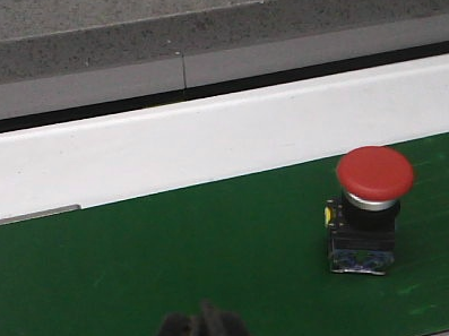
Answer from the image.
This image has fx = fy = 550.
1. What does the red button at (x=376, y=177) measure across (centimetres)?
3.8
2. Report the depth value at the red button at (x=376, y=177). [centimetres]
28.8
